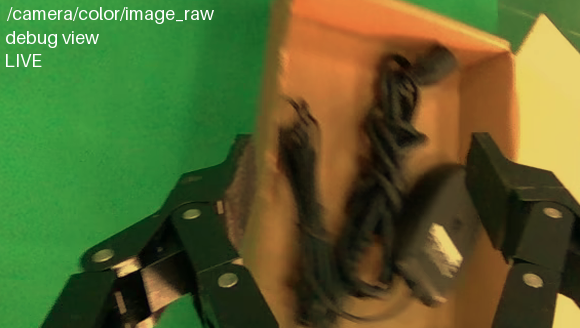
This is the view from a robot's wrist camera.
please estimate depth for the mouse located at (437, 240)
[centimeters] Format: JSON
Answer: {"result_cm": 29.8}
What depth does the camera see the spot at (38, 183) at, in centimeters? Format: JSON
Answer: {"result_cm": 23.9}
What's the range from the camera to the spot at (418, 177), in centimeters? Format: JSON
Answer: {"result_cm": 32.9}
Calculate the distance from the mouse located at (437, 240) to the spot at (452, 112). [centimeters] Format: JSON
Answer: {"result_cm": 11.3}
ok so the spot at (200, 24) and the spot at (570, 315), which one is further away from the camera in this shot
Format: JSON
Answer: {"result": "spot at (570, 315)"}
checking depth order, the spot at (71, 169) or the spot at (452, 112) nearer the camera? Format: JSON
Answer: {"result": "spot at (71, 169)"}
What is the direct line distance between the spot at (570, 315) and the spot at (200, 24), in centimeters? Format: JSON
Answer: {"result_cm": 35.6}
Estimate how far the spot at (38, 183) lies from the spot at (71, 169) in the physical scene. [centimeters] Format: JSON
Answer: {"result_cm": 1.6}
